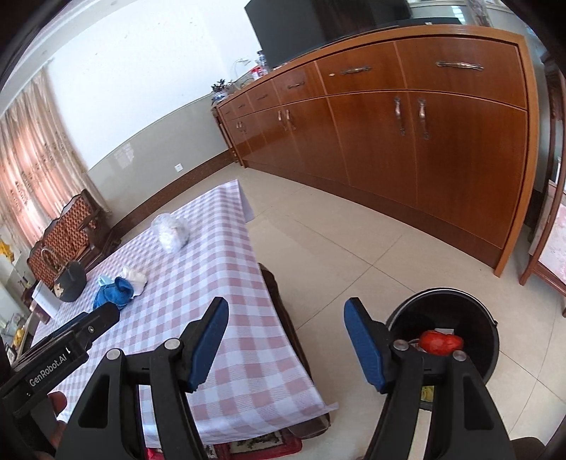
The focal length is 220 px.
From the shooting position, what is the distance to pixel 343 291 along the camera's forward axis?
71.4 cm

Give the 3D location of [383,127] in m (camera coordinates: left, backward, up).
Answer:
(-0.346, -0.629, 0.409)

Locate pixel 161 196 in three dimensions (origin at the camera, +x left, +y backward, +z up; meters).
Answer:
(1.529, -2.338, 0.588)

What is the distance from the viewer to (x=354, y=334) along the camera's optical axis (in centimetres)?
9.4

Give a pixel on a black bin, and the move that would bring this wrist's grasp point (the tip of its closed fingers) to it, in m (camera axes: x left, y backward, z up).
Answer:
(456,318), offset (-0.375, -0.216, -0.128)

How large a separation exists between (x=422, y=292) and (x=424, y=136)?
484 mm

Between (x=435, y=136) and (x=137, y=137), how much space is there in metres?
2.74

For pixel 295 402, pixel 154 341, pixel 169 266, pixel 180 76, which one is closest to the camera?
pixel 295 402

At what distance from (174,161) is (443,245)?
269.9cm

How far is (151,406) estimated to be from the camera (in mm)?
140

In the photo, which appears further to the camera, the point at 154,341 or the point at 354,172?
the point at 354,172

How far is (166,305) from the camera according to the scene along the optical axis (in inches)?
9.88

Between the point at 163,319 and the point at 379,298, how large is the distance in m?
0.62

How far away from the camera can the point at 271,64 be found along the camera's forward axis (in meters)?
1.19

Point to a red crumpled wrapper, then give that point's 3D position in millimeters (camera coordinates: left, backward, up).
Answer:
(441,342), at (-309, -314, -195)

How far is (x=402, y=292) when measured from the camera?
2.044 feet

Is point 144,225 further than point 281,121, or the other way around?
point 144,225

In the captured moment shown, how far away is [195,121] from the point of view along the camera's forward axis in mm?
2150

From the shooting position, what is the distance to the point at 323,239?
0.95m
